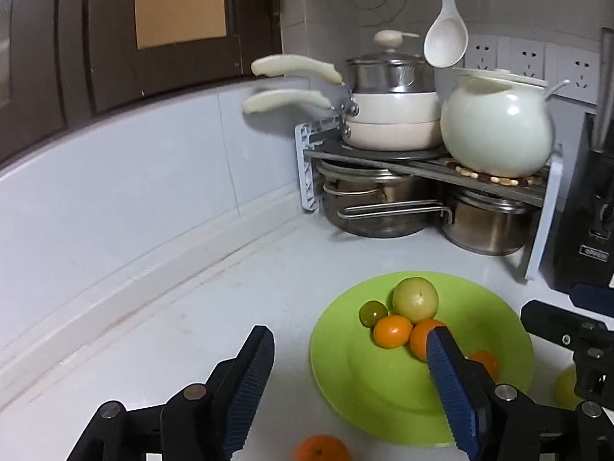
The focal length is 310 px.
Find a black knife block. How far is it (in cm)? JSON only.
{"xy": [608, 187], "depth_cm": 25.0}
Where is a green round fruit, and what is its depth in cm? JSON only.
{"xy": [414, 295], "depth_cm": 30.2}
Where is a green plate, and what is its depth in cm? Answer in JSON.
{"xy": [383, 391], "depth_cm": 25.5}
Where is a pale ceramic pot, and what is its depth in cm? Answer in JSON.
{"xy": [495, 121], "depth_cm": 29.9}
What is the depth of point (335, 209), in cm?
49.7
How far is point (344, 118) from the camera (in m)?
0.449
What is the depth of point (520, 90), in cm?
27.5
